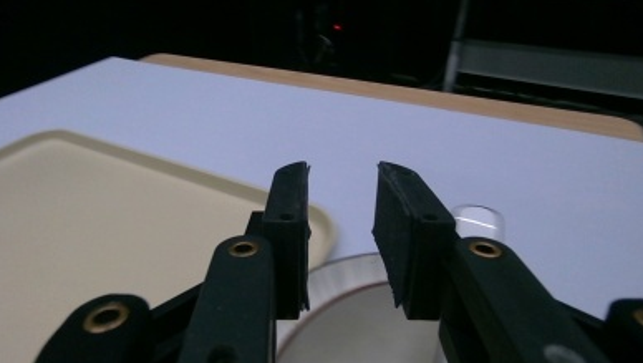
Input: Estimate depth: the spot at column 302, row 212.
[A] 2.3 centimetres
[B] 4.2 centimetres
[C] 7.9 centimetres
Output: [C]
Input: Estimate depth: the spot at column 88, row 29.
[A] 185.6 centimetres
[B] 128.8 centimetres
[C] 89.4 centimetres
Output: [C]
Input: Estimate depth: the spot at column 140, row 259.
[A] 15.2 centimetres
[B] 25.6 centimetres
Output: [B]
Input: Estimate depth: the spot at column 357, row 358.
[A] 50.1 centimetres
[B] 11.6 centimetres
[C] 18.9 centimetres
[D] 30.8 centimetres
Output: [C]
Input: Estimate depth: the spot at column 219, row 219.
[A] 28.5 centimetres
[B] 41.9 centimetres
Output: [A]
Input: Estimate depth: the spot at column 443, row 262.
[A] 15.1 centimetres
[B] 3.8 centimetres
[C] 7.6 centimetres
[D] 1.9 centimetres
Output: [C]
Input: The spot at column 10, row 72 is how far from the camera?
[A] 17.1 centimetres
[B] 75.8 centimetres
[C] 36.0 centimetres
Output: [B]
